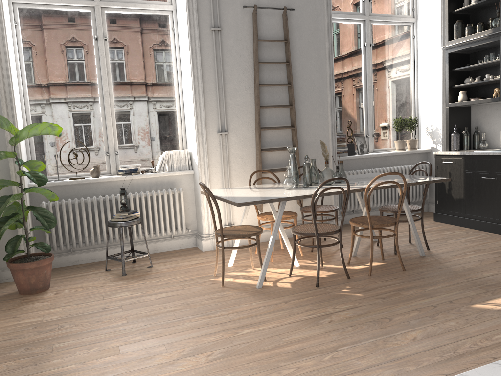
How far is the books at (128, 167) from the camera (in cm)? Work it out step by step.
Edge pixels: (119, 167), (140, 167)
Physical size ~ 24.4 cm
Size in the image = 140 - 119 = 21 px
Focal length ~ 430 px
Depth = focal length * physical size / size in the image = 430 * 24.4 / 21 = 499.6 cm
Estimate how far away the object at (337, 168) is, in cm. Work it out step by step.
Edge pixels: (333, 156), (340, 176)
Physical size ~ 21.3 cm
Size in the image = sqrt((340 - 333)**2 + (176 - 156)**2) = 21 px
Depth = focal length * physical size / size in the image = 430 * 21.3 / 21 = 436.1 cm
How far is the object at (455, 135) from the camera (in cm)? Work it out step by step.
Edge pixels: (455, 124), (454, 150)
Physical size ~ 35.6 cm
Size in the image = sqrt((455 - 454)**2 + (150 - 124)**2) = 26 px
Depth = focal length * physical size / size in the image = 430 * 35.6 / 26 = 588.8 cm
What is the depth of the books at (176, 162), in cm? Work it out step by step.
Edge pixels: (176, 150), (176, 171)
Physical size ~ 25.1 cm
Size in the image = 171 - 150 = 21 px
Depth = focal length * physical size / size in the image = 430 * 25.1 / 21 = 514.0 cm
